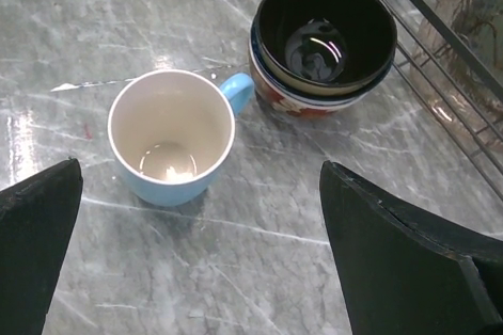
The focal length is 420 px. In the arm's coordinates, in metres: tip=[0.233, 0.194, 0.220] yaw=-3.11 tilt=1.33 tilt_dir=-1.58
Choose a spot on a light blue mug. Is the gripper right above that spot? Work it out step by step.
Light blue mug: pixel (171, 138)
Spot straight below the gripper: (171, 256)
Error right in the picture ≈ -0.005 m
Error up in the picture ≈ 0.094 m
Picture right, in the arm's axes = (cos(yaw), sin(yaw)) = (cos(-3.11), sin(-3.11)) = (-1.000, -0.032)
Picture up, in the arm's axes = (-sin(yaw), cos(yaw)) = (0.032, -1.000)
Move = error right × picture right + error up × picture up = -0.005 × (-1.000, -0.032) + 0.094 × (0.032, -1.000) = (0.008, -0.094) m
New position = tip + move = (0.233, 0.194) + (0.008, -0.094) = (0.241, 0.100) m
Length of the move = √(0.008² + (-0.094)²) = 0.094 m
Lined up (within 0.02 m)? 0.094 ≥ 0.02, so no
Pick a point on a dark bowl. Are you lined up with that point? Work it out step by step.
Dark bowl: pixel (323, 41)
Spot straight below the gripper: (171, 256)
Error right in the picture ≈ 0.126 m
Error up in the picture ≈ 0.182 m
Picture right, in the arm's axes = (cos(yaw), sin(yaw)) = (cos(-3.11), sin(-3.11)) = (-1.000, -0.032)
Picture up, in the arm's axes = (-sin(yaw), cos(yaw)) = (0.032, -1.000)
Move = error right × picture right + error up × picture up = 0.126 × (-1.000, -0.032) + 0.182 × (0.032, -1.000) = (-0.120, -0.186) m
New position = tip + move = (0.233, 0.194) + (-0.120, -0.186) = (0.113, 0.008) m
Length of the move = √((-0.120)² + (-0.186)²) = 0.221 m
Lined up (within 0.02 m)? 0.221 ≥ 0.02, so no
